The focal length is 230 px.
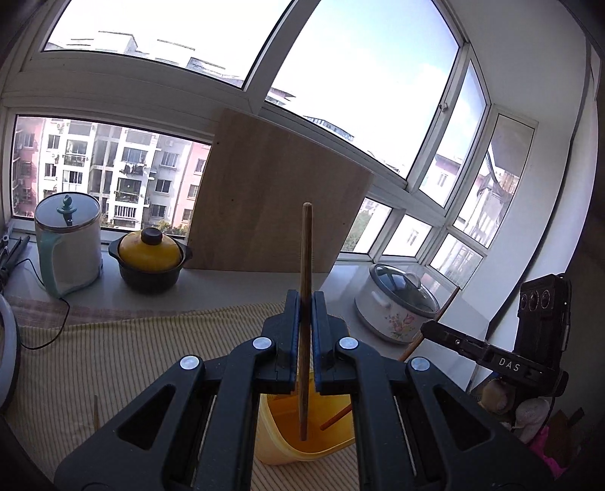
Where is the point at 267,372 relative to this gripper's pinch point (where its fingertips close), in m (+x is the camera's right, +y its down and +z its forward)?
(-0.012, 0.012, -0.058)

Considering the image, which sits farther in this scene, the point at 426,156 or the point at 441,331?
the point at 426,156

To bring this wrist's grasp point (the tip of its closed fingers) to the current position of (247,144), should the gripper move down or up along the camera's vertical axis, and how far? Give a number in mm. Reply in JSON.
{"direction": "up", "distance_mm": 255}

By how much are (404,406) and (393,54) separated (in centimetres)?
105.0

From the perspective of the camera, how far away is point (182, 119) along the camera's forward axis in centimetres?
41.1

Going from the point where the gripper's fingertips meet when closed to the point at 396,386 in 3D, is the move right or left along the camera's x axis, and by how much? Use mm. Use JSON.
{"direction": "right", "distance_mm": 34}

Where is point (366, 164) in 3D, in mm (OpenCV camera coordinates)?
(246, -290, 852)

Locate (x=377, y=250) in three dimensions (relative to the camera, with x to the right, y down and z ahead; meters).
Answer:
(0.410, 0.066, 1.237)

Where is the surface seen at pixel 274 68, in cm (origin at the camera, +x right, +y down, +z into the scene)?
(-7.0, -42.4, 46.5)

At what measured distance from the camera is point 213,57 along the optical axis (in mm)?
395

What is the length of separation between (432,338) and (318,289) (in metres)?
0.59

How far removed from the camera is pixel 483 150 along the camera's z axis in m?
1.46

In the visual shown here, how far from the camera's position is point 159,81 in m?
0.34

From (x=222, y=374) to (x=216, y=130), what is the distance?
0.51m

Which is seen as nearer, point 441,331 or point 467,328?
point 441,331

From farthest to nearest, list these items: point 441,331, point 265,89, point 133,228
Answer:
point 133,228 > point 265,89 > point 441,331

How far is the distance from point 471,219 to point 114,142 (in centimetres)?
218.6

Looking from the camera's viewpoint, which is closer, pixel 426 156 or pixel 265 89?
pixel 265 89

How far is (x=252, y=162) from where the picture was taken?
537 mm

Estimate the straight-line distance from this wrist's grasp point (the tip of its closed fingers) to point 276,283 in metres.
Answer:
0.58

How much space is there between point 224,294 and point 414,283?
55.0cm

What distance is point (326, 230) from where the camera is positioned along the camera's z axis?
79.6 cm

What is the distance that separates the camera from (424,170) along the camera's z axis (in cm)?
109.3

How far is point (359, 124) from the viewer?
0.77 m

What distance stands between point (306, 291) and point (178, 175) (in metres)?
0.57

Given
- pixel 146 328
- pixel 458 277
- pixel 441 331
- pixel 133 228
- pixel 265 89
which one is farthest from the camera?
pixel 458 277

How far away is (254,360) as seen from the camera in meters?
0.07
